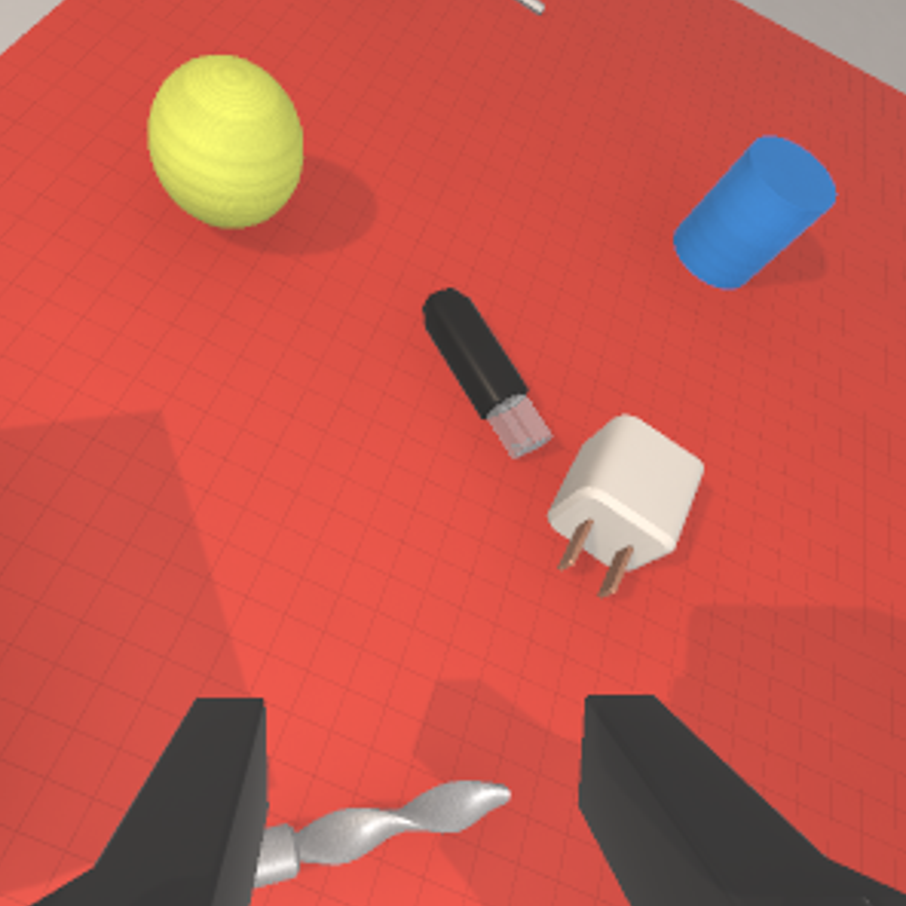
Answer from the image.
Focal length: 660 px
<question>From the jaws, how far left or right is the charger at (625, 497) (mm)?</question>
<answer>I'd say 60 millimeters right.</answer>
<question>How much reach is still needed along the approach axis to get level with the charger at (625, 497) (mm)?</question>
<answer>I'd say 80 millimeters.</answer>
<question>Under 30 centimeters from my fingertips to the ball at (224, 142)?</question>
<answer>yes</answer>
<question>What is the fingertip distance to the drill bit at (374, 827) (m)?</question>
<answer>That's about 0.06 meters.</answer>
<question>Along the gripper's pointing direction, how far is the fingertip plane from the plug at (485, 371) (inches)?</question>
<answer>That'd be 4 inches.</answer>
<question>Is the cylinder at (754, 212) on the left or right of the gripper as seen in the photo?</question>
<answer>The cylinder at (754, 212)? right.</answer>
